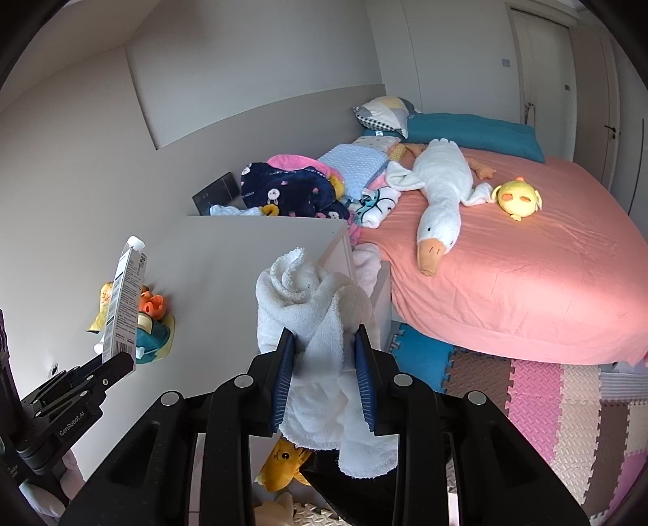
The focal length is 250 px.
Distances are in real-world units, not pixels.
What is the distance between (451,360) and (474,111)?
257.7 cm

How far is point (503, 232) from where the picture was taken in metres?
0.711

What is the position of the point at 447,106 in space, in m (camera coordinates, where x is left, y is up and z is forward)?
(-1.339, 1.797, 2.005)

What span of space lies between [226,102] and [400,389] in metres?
0.909

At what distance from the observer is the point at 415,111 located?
1651 millimetres

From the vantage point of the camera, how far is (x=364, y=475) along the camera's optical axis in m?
0.087

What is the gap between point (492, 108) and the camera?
1771 mm

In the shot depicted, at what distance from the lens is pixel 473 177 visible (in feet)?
3.295

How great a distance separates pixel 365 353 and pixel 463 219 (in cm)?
89.2

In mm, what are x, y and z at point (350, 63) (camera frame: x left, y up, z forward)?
(-198, 1580, 1382)

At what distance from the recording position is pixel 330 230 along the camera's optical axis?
39.9cm

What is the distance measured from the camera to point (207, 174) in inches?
26.34

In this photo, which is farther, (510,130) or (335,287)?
(510,130)

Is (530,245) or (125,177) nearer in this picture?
(125,177)

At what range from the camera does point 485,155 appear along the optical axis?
124.2 cm

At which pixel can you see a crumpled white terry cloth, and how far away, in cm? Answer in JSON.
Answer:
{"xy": [312, 308], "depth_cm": 10.9}

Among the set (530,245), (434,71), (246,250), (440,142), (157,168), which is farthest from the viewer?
(434,71)

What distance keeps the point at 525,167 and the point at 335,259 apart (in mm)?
1529
